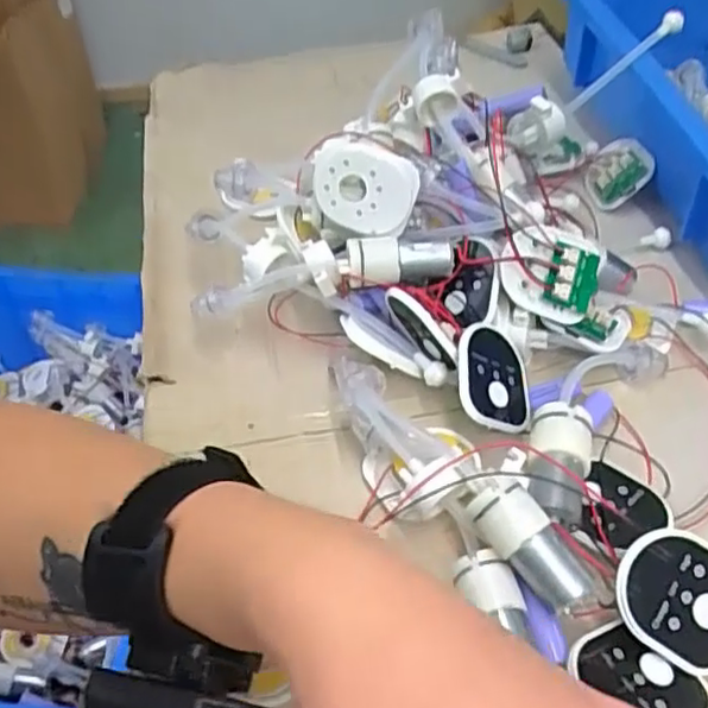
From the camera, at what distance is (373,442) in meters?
0.384

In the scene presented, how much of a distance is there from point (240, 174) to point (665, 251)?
299mm

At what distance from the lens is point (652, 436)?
1.335 ft

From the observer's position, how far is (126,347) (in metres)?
1.019

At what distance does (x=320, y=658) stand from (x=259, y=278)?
0.286 m

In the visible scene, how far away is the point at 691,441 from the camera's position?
0.396 m

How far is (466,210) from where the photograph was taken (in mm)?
444

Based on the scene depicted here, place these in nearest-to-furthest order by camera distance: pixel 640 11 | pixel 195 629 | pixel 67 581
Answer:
1. pixel 195 629
2. pixel 67 581
3. pixel 640 11

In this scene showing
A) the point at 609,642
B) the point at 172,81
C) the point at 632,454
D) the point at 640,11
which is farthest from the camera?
the point at 172,81

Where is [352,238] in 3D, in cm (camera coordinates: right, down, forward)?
(-0.1, -6.6, 42.9)

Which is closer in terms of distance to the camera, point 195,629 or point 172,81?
point 195,629

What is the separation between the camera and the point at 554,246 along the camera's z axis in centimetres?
41.7

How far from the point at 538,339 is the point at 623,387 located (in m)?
0.057

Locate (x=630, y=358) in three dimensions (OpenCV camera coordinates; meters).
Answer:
(0.160, 0.002, 0.431)

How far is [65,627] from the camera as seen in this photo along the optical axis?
282 millimetres

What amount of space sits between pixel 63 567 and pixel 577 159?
19.29 inches

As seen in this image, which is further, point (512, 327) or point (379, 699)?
point (512, 327)

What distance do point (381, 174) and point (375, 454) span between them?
0.156 meters

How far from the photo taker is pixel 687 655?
300 millimetres

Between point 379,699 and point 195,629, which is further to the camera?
point 195,629

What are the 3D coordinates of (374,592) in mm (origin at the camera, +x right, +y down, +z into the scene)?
(6, 64, 204)

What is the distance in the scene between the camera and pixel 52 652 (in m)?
0.758
